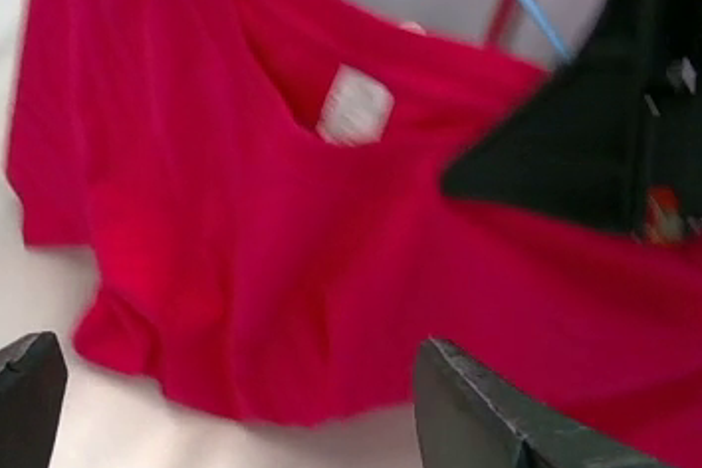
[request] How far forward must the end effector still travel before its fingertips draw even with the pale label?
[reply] 7.4 inches
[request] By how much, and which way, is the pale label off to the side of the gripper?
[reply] 1.7 inches to the right
